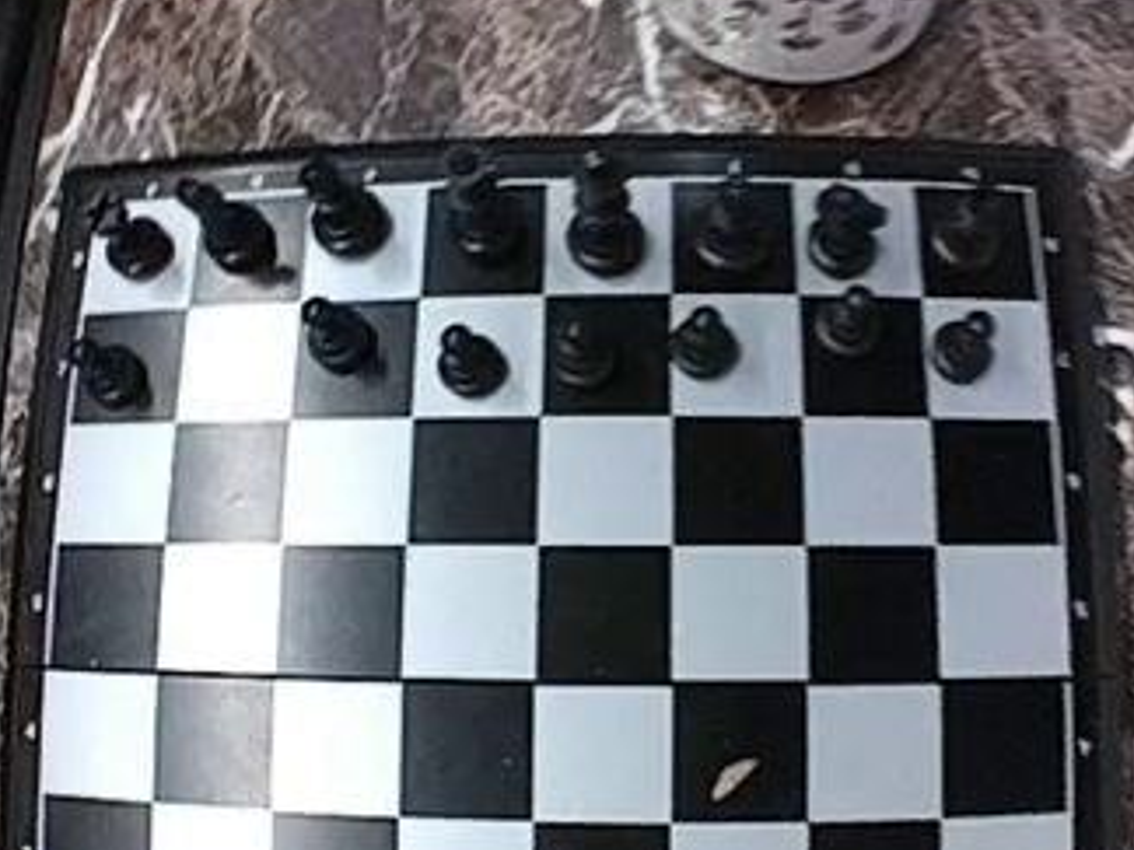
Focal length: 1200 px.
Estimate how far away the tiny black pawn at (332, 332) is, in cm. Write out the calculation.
Physical size ≈ 2.2 cm
Edge pixels: (304, 304), (366, 366)
Size in the image = sqrt((366 - 304)^2 + (366 - 304)^2) = 88 px
Depth = focal length * physical size / size in the image = 1200 * 2.2 / 88 = 30.0 cm
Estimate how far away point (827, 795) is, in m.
0.268
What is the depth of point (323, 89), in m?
0.329
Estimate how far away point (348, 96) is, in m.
0.328
